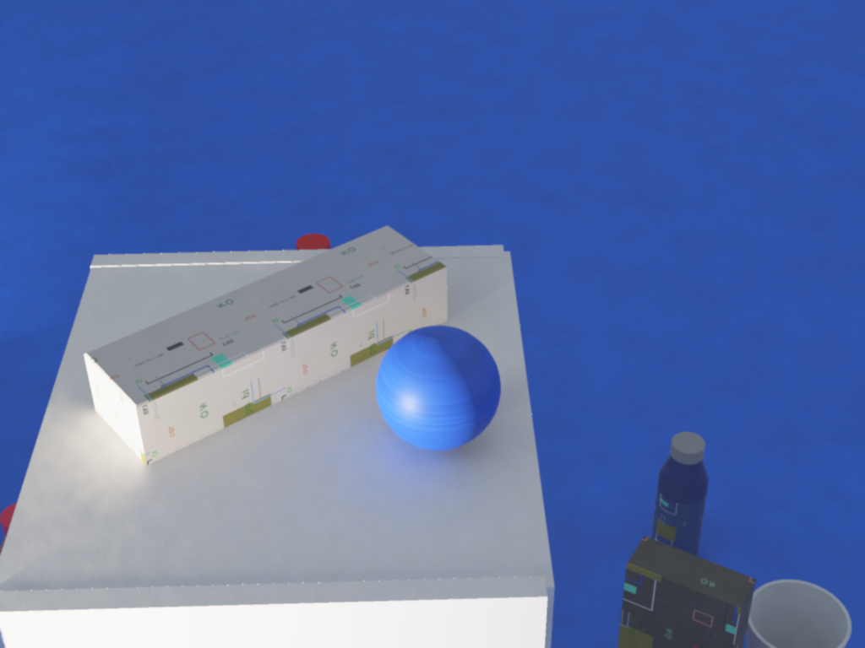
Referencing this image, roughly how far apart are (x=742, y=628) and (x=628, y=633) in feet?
0.311

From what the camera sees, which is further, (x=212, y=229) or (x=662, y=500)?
(x=212, y=229)

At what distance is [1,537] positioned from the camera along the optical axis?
131.6 centimetres

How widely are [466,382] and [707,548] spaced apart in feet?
2.544

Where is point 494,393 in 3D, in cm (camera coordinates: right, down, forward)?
(2.8, 3.1, 59.6)

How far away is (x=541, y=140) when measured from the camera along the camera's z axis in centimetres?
194.6

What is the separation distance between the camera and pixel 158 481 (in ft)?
1.979

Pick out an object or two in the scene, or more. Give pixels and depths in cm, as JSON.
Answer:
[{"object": "box", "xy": [264, 342], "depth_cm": 62.7}]

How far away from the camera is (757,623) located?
114.4 centimetres

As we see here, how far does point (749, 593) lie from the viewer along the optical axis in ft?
3.363

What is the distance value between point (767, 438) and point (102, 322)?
900 mm

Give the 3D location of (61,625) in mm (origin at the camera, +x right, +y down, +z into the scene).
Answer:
(-152, 123, 547)

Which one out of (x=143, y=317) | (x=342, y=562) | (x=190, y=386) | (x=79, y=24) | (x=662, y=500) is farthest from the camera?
(x=79, y=24)

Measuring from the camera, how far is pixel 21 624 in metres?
0.546

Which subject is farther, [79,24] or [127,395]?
[79,24]

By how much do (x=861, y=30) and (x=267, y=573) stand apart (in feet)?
6.376

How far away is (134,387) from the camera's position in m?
0.601

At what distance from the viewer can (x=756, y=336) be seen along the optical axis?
1.564m
